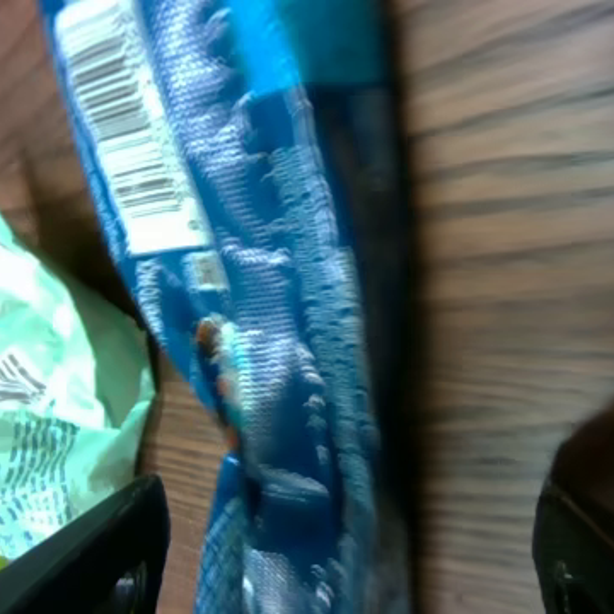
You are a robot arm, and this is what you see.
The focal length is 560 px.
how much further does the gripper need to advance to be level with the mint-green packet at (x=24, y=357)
3.7 centimetres
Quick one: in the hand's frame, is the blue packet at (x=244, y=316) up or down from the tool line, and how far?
up 3.1 centimetres
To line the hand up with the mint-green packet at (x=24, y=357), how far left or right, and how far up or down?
left 7.4 centimetres, then up 0.8 centimetres
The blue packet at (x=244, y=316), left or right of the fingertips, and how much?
left 1.7 centimetres
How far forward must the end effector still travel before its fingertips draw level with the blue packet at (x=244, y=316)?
1.1 centimetres
